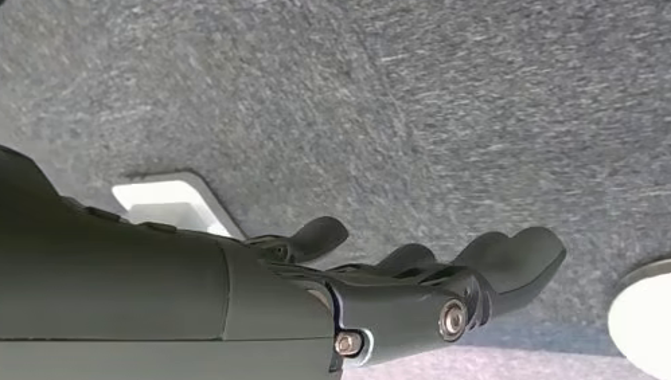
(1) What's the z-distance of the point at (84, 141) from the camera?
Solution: about 127.1 centimetres
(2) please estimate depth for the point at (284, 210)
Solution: about 114.0 centimetres
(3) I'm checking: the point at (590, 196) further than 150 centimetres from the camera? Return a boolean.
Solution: false
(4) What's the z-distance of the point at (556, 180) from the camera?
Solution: about 80.9 centimetres
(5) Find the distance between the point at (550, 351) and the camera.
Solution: about 108.7 centimetres
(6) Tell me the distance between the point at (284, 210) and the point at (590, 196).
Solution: about 57.5 centimetres
